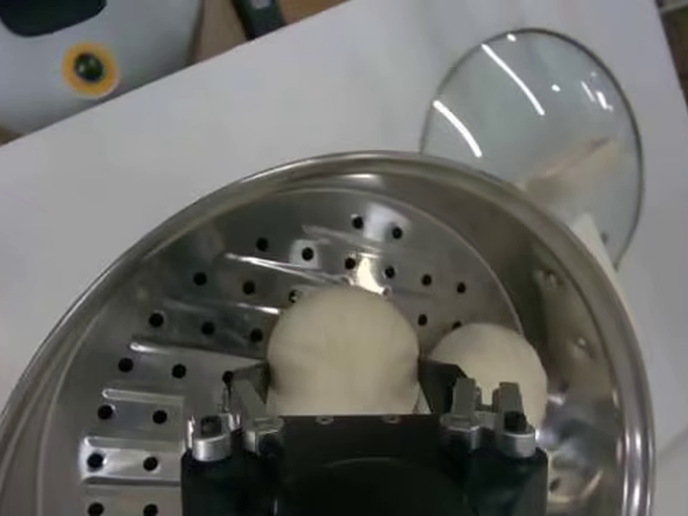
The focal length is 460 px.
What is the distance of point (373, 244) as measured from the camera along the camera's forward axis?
0.858 ft

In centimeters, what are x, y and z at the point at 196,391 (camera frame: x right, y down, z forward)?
(-7.3, 6.6, 22.4)

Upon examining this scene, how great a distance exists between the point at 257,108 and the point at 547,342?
27.8 centimetres

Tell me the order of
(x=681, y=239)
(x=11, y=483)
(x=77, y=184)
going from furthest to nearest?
(x=681, y=239) > (x=77, y=184) > (x=11, y=483)

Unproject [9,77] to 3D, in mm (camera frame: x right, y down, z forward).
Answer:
(-550, -295, 733)

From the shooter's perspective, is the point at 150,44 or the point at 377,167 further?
the point at 150,44

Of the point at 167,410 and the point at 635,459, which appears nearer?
the point at 167,410

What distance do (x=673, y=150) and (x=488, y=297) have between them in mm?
436

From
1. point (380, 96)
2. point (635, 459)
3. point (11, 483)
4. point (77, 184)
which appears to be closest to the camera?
point (11, 483)

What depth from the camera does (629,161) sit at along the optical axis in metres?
0.539

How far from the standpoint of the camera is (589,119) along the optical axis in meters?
0.521

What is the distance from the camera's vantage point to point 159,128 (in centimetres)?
35.1

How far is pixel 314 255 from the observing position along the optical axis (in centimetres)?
24.9

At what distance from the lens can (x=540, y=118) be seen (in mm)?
491

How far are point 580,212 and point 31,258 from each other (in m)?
0.521

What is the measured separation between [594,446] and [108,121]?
0.389 meters

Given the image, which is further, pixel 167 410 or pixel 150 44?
pixel 150 44

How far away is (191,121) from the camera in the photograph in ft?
1.179

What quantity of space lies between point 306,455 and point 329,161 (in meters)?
0.101

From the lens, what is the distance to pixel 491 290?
0.945 feet

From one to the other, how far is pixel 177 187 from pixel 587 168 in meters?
0.368

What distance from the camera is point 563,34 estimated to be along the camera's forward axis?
19.64 inches

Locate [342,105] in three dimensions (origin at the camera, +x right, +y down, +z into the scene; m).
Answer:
(-0.002, -0.133, 0.408)
